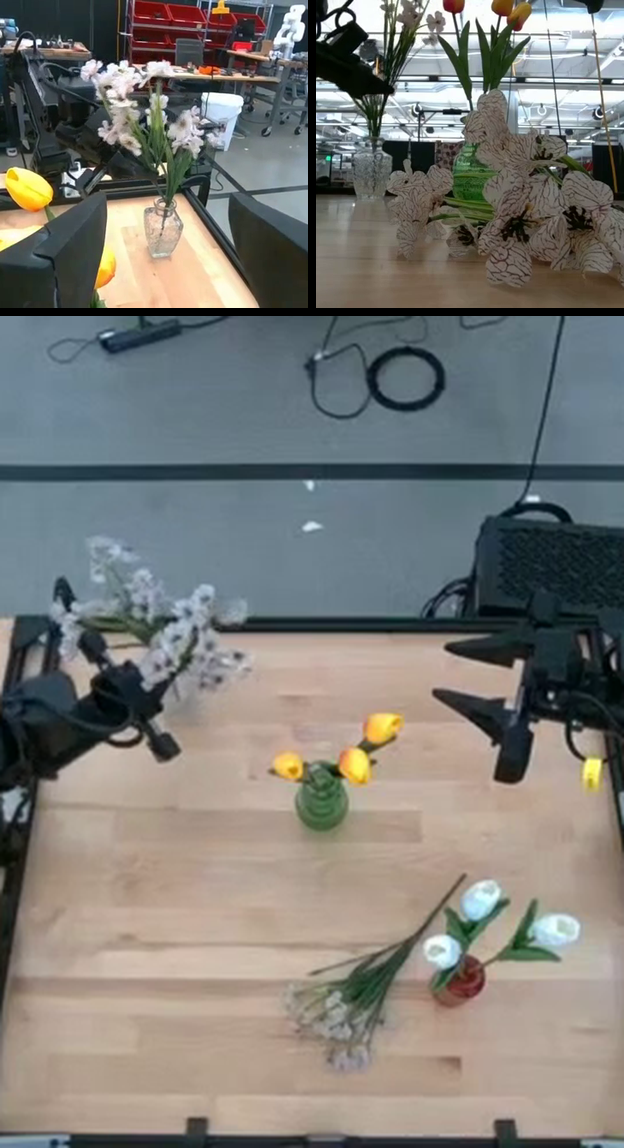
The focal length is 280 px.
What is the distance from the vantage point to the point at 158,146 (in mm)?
390

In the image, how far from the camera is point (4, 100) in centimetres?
247.5

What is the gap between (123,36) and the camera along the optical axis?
4197mm

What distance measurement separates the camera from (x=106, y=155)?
451 millimetres

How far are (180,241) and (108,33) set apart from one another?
14.297 ft

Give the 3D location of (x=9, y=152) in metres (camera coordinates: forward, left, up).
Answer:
(2.613, 1.401, 0.012)

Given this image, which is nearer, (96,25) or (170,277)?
(170,277)

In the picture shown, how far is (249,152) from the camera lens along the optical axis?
3.26m

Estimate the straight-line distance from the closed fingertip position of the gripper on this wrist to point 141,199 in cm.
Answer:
65.9

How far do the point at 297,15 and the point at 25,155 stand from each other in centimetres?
331.4

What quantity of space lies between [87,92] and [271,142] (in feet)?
11.51

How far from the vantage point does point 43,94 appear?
0.55 meters

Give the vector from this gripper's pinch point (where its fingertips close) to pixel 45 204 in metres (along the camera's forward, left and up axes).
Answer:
(0.143, 0.107, -0.028)

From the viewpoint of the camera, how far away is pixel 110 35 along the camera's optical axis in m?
4.37

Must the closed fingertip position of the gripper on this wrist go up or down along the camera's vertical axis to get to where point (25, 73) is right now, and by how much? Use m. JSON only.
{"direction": "up", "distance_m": 0.202}

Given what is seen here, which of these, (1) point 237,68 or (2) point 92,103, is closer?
(2) point 92,103

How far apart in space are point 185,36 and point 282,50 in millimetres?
1402

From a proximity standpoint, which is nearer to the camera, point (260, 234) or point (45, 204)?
point (260, 234)

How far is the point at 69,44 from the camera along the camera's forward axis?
8.774 ft

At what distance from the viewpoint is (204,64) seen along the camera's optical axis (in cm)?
417.0

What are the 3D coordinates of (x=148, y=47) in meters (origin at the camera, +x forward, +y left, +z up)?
(3.839, 0.083, 1.479)

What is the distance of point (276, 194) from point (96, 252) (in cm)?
263.8

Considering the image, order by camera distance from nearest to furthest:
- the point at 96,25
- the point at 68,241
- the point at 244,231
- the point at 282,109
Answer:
1. the point at 68,241
2. the point at 244,231
3. the point at 282,109
4. the point at 96,25

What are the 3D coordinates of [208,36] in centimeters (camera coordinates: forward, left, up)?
(426.1, -82.6, 180.2)

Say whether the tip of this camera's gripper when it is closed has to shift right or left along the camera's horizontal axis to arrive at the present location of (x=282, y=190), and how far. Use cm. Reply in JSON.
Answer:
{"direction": "right", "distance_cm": 115.3}

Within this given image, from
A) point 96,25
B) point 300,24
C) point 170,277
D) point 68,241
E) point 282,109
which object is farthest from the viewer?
point 96,25

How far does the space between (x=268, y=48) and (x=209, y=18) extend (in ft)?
3.58
